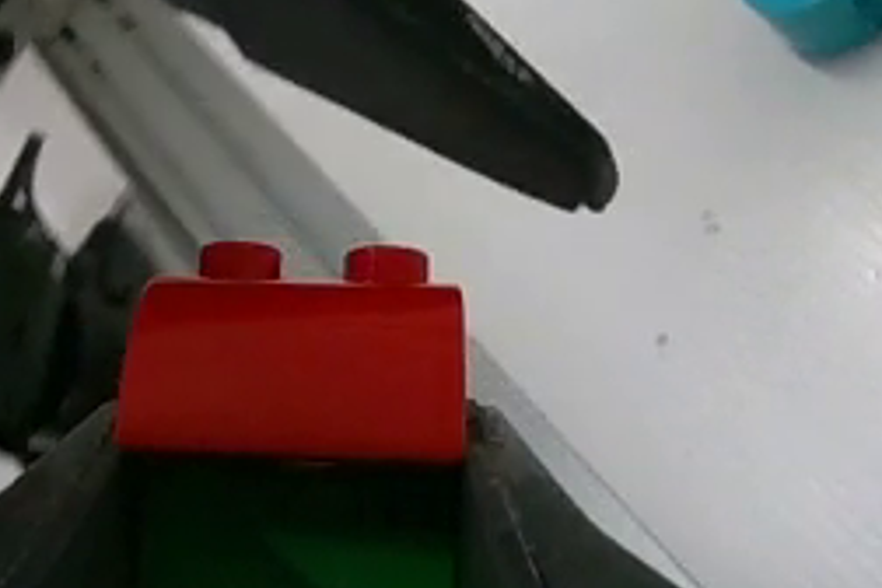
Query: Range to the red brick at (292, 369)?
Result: Along the camera's viewing axis, the red brick at (292, 369) is 12.8 centimeters out.
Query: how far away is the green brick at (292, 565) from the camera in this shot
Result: Relative to the camera, the green brick at (292, 565) sits at a depth of 13.4 centimeters.
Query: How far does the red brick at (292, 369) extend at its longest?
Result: Measured along its longest side, the red brick at (292, 369) is about 3.2 centimeters.
